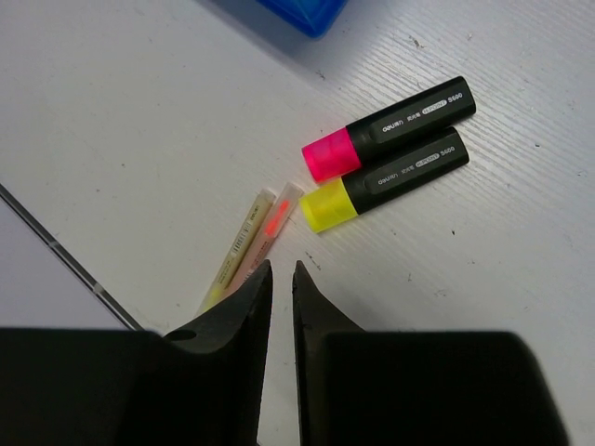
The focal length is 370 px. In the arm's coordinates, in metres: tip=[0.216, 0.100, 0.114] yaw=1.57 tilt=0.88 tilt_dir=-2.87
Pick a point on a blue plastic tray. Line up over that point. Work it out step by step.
Blue plastic tray: at (310, 16)
Where the gripper would land: (336, 245)
Offset right in the image ≈ -0.010 m
Offset up in the image ≈ 0.141 m
Image right, in the arm's axes = (cos(yaw), sin(yaw)) = (cos(1.57), sin(1.57)) = (0.001, 1.000)
Image up, in the arm's axes = (-sin(yaw), cos(yaw)) = (-1.000, 0.001)
Move = offset right * image right + offset up * image up = -0.010 * (0.001, 1.000) + 0.141 * (-1.000, 0.001) = (-0.141, -0.010) m
New position = tip + move = (0.216, 0.100) + (-0.141, -0.010) = (0.075, 0.090) m
Distance to move = sqrt((-0.141)^2 + (-0.010)^2) = 0.141 m
Lined up before moving (within 0.02 m)? 0.141 >= 0.02, so no
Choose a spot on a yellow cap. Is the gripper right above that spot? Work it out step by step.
Yellow cap: at (327, 206)
Where the gripper would land: (336, 245)
Offset right in the image ≈ -0.002 m
Offset up in the image ≈ 0.027 m
Image right, in the arm's axes = (cos(yaw), sin(yaw)) = (cos(1.57), sin(1.57)) = (0.001, 1.000)
Image up, in the arm's axes = (-sin(yaw), cos(yaw)) = (-1.000, 0.001)
Move = offset right * image right + offset up * image up = -0.002 * (0.001, 1.000) + 0.027 * (-1.000, 0.001) = (-0.027, -0.002) m
New position = tip + move = (0.216, 0.100) + (-0.027, -0.002) = (0.189, 0.098) m
Distance to move = sqrt((-0.027)^2 + (-0.002)^2) = 0.027 m
Lined up (within 0.02 m)? 0.027 >= 0.02, so no
